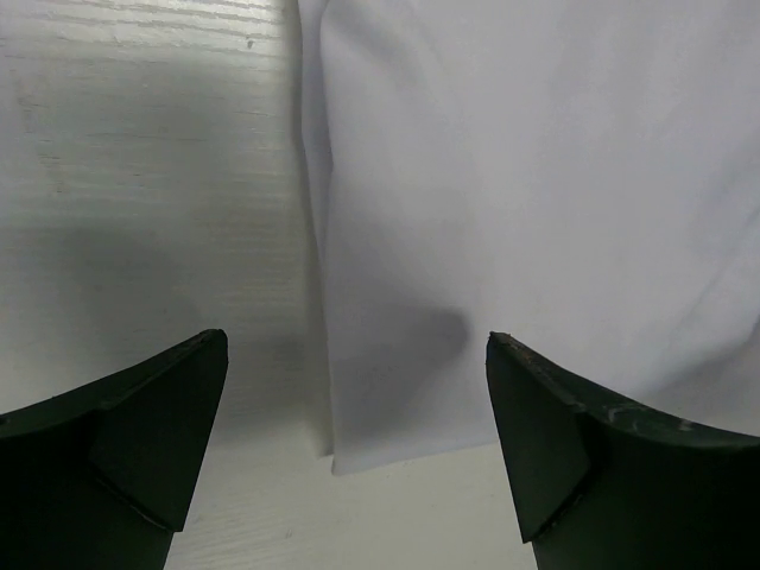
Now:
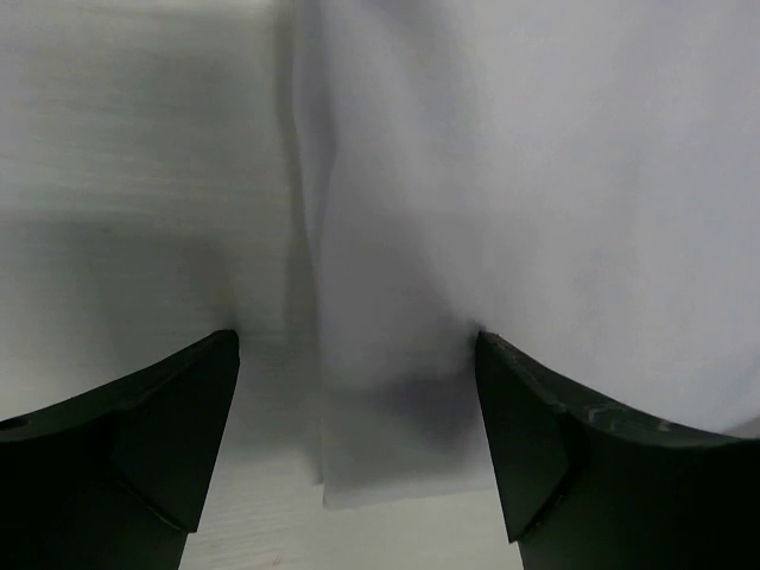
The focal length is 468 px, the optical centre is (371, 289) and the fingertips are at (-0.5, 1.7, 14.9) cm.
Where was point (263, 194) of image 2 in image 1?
[273, 205]
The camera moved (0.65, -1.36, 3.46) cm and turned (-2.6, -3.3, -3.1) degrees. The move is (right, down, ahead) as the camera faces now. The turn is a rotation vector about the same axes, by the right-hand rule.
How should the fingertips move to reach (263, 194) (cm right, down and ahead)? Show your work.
In image 1: (273, 205)
Lens distortion: small
Corrected for the turn = (273, 205) rotated by (2.6, 3.3, 3.1) degrees = (305, 179)
Parallax in x = 305 − 263 = 42 px
Pixels from centre = 305 − 371 = -66 px
Depth = (focal length × move right − pixels from centre × move ahead) ÷ parallax = (468 × 0.65 − (-66) × 3.46) ÷ 42 = (304.2 − (-228.36)) ÷ 42 = 532.56 ÷ 42 = 12.7 cm
Right of the camera = (x − centre x) × depth ÷ focal length = (263 − 371) × 12.7 ÷ 468 = -2.9 cm
Down from the camera = (y − centre y) × depth ÷ focal length = (194 − 289) × 12.7 ÷ 468 = -2.6 cm
From the fingertips = (right, down, depth) − fingertips = (-2.9, -2.6, 12.7) − (-0.5, 1.7, 14.9) = (-2.4, -4.3, -2.2) cm
Would the fingertips close on that exact spot? no
